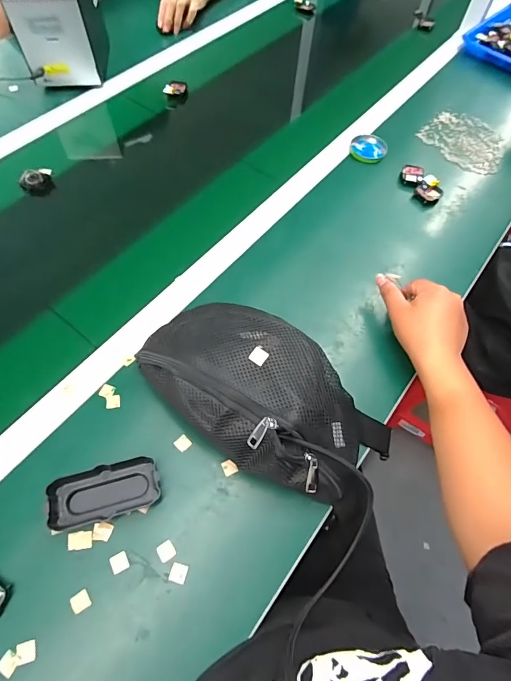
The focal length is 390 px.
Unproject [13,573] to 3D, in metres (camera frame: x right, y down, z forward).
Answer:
(-0.238, 0.229, 0.379)

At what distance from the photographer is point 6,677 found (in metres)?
0.34

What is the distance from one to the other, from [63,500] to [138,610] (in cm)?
13.2

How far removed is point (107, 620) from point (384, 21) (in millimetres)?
2870

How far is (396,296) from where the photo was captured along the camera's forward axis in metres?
0.49

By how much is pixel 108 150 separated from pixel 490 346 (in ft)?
3.03

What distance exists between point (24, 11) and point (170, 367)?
700mm

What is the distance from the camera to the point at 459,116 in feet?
2.52

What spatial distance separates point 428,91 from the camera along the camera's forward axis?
819 millimetres

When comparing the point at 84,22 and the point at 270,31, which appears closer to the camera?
the point at 84,22

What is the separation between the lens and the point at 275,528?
41.2cm

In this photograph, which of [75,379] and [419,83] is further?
[419,83]

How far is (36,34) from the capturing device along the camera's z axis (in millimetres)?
684

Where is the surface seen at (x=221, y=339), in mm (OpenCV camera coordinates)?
(-37, -1, 419)

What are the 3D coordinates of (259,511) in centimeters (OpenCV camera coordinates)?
(0.5, 18.6, 41.9)

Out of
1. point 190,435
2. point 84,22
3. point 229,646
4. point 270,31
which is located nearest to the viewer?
point 229,646

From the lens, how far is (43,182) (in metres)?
0.63

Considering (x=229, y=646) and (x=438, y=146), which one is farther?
(x=438, y=146)

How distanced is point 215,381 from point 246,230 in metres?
0.30

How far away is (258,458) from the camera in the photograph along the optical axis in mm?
389

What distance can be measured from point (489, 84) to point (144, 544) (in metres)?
1.09

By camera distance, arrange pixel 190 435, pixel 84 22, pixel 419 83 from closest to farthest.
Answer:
pixel 190 435
pixel 84 22
pixel 419 83

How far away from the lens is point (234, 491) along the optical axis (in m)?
0.42
